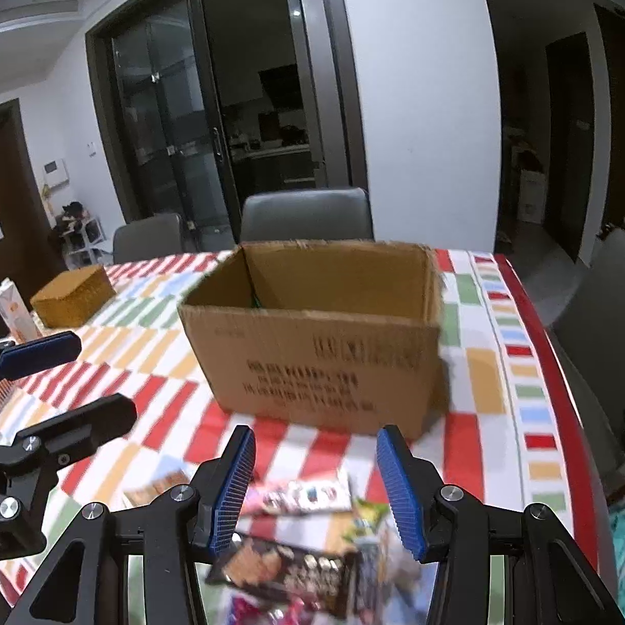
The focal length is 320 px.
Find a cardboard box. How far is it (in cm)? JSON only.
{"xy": [322, 348], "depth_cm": 24.6}
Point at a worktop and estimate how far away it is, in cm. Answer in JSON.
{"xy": [481, 374], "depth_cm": 35.5}
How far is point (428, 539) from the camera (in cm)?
6.5
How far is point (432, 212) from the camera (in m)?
1.253
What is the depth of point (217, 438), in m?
0.337
